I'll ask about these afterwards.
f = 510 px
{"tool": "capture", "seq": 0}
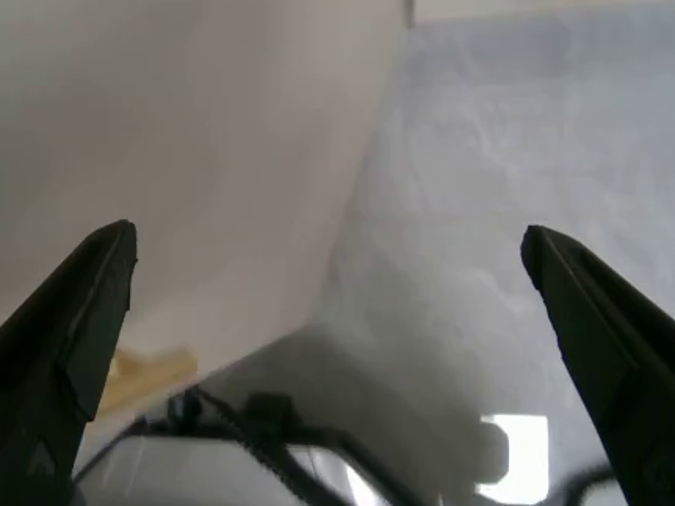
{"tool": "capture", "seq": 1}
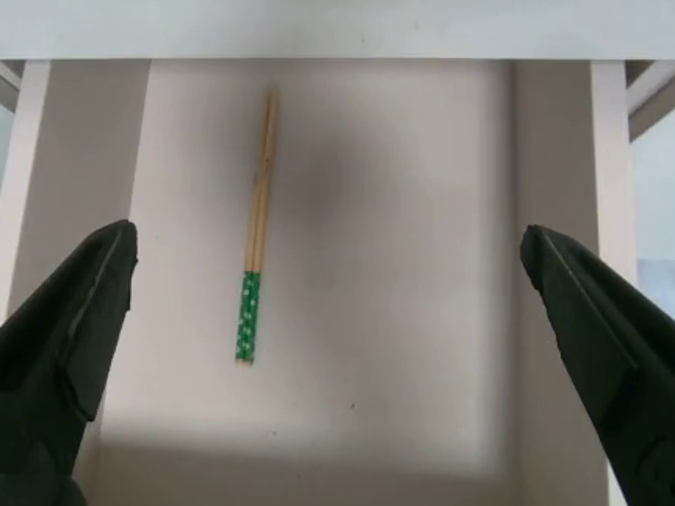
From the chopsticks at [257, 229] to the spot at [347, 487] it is 20.6 cm.
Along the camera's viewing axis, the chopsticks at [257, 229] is 40.5 cm out.
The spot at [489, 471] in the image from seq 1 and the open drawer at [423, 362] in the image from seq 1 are 8.8 cm apart.
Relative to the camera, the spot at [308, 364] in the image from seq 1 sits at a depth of 39.1 cm.
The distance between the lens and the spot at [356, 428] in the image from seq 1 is 38.4 cm.
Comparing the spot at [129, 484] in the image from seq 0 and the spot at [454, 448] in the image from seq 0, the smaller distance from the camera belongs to the spot at [129, 484] in the image from seq 0.
